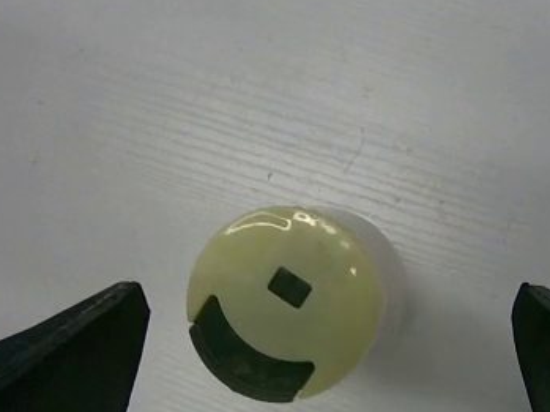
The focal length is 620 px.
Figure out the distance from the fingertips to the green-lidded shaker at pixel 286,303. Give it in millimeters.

10

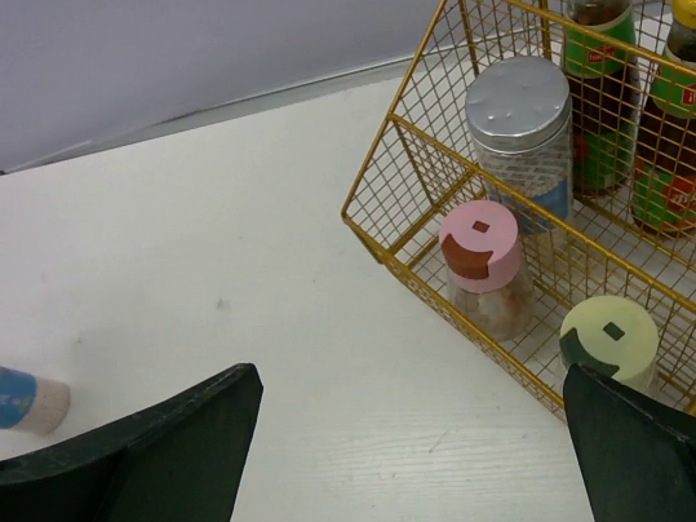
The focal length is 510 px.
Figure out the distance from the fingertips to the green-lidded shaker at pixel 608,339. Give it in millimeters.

139

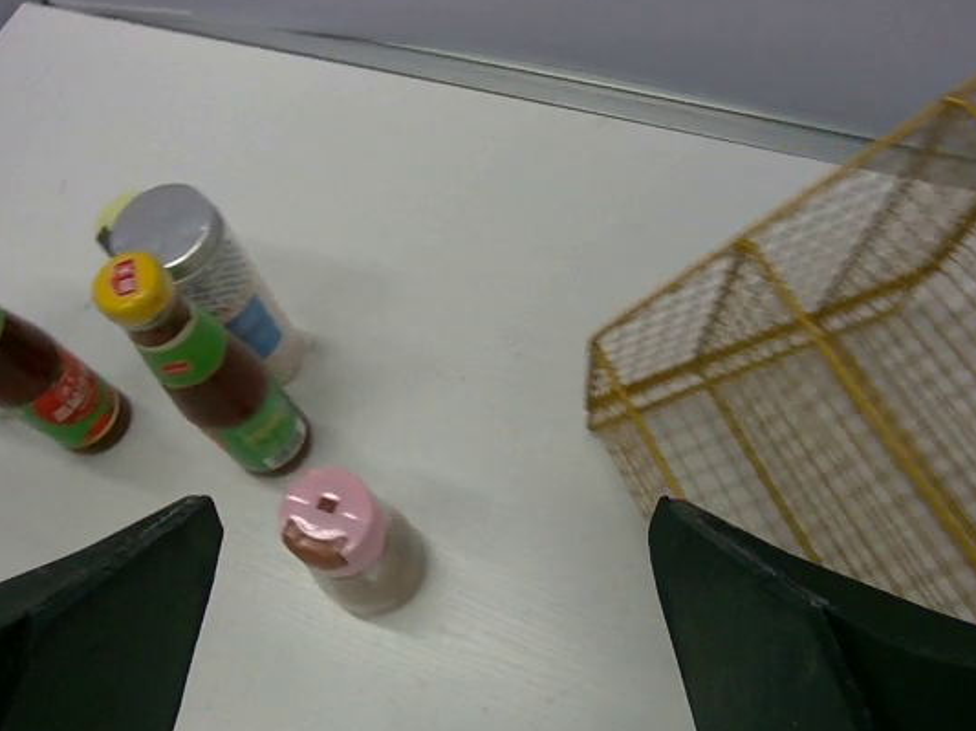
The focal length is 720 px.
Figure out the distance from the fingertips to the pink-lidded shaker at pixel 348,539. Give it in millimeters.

190

